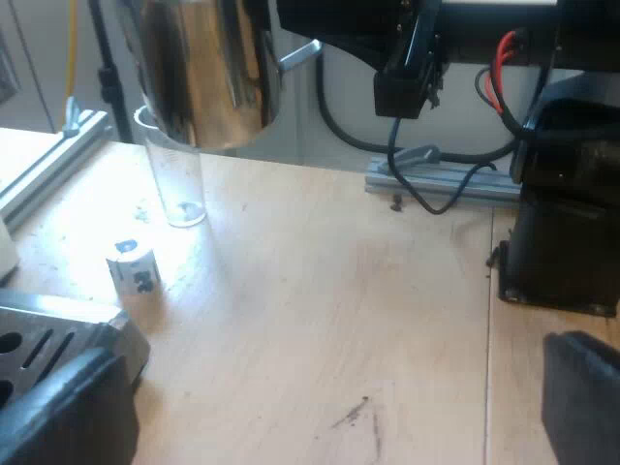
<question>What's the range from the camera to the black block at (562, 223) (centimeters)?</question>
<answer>The camera is 44.3 cm from the black block at (562, 223).</answer>
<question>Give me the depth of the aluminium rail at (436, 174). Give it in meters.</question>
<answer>Its depth is about 0.628 m.</answer>
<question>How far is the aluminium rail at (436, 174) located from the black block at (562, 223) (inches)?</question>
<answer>Around 7.9 in.</answer>
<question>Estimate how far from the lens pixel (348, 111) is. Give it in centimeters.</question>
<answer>That's 137.3 cm.</answer>
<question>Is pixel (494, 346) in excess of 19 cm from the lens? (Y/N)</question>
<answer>Y</answer>
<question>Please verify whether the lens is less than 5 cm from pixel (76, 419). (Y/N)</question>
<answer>N</answer>
